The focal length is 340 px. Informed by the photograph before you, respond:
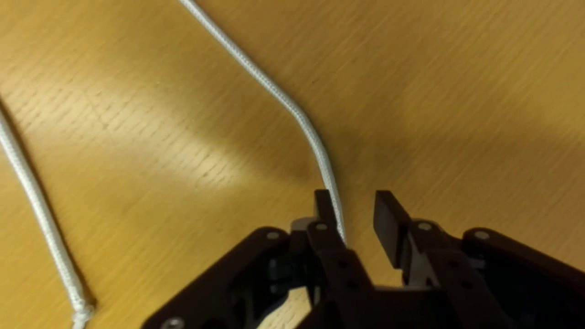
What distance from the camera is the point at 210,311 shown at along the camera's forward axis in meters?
0.09

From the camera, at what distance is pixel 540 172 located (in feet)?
0.73

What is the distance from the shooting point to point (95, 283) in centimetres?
19.1

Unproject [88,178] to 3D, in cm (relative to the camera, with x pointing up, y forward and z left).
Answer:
(-0.7, 18.6, 11.4)

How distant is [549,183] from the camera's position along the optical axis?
0.733 feet

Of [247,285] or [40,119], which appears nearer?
[247,285]

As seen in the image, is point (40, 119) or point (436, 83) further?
point (436, 83)

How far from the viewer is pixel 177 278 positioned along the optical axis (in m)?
0.20

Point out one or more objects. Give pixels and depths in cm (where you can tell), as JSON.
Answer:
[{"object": "rope", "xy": [293, 108]}, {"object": "worktop", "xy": [456, 92], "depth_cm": 21.0}]

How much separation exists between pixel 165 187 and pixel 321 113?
10.0cm

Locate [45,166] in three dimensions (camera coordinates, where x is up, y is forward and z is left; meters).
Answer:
(0.000, 0.183, 0.136)

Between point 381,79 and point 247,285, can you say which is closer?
point 247,285

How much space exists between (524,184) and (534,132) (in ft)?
0.11

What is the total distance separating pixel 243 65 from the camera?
190 millimetres

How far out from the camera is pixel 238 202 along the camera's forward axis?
0.20 metres

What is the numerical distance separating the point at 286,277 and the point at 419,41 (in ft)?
0.54

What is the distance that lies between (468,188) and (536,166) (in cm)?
5.0

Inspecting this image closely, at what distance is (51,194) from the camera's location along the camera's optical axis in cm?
18.4
